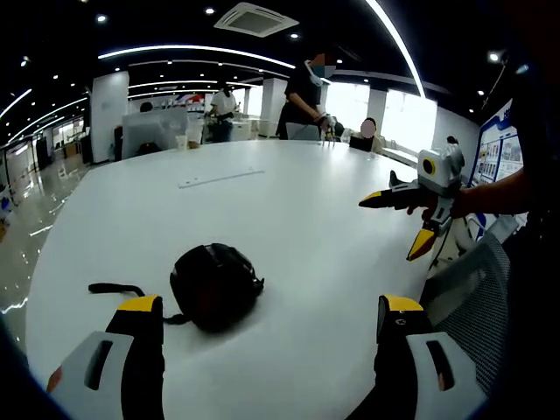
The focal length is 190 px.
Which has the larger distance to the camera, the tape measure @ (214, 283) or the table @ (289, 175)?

the table

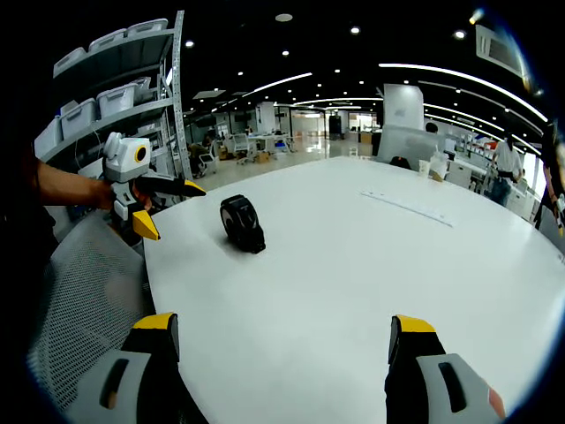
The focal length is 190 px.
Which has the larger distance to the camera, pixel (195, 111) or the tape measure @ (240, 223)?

pixel (195, 111)

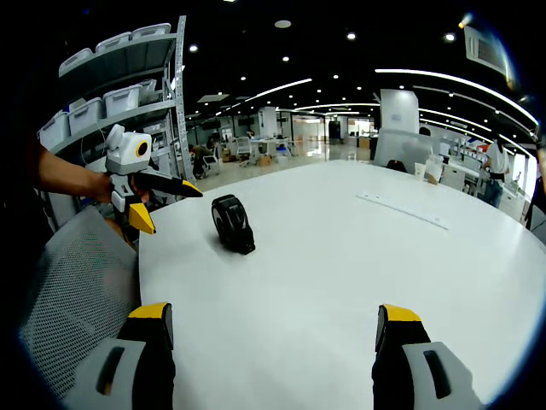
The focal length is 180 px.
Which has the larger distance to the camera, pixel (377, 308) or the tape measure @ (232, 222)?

the tape measure @ (232, 222)

